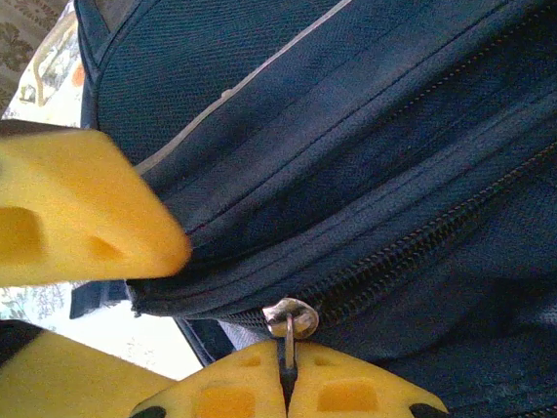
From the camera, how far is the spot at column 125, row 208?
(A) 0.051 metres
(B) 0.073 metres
(B) 0.073 metres
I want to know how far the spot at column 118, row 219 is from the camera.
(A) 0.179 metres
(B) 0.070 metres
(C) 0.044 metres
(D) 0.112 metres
(B) 0.070 metres
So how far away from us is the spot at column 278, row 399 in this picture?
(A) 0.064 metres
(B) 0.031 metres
(A) 0.064 metres
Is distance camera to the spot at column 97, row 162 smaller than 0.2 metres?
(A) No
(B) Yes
(B) Yes
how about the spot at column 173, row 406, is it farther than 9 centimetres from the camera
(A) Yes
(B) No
(B) No
